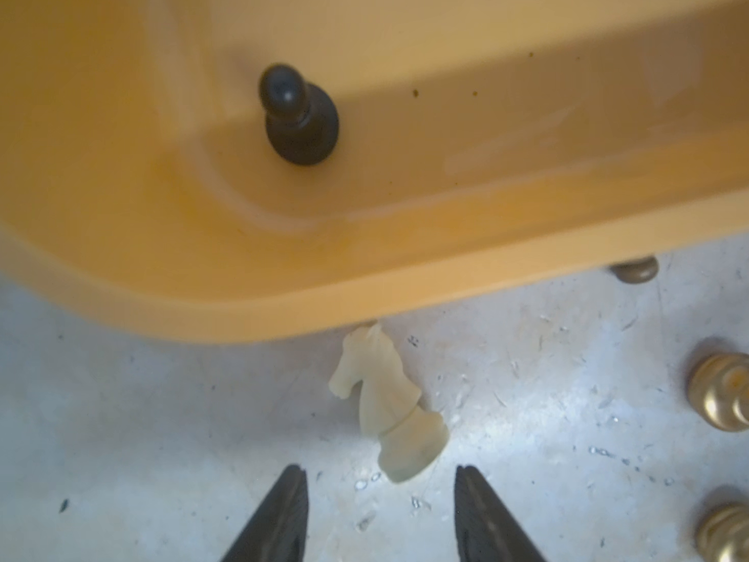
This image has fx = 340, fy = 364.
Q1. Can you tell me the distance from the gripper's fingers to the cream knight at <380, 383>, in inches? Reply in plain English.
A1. Measured at the fingertips, my distance to the cream knight at <380, 383> is 0.9 in.

